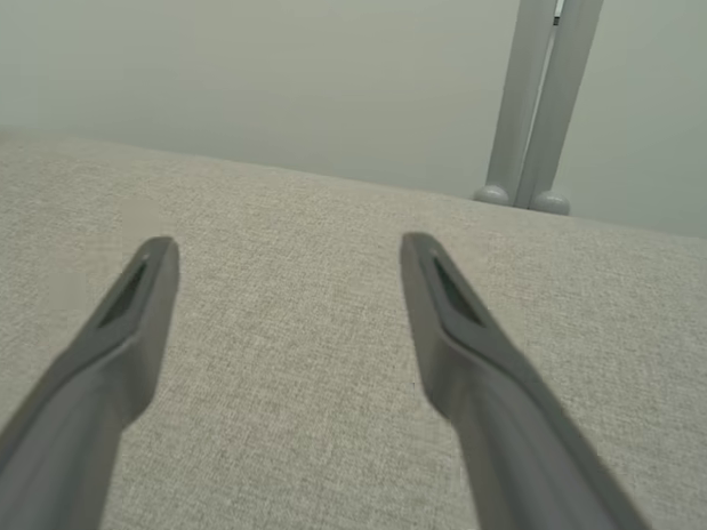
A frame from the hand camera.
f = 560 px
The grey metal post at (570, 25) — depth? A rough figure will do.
approx. 23 inches
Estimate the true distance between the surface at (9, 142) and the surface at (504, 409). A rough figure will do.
approx. 19 inches
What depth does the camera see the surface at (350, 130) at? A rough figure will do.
approx. 27 inches
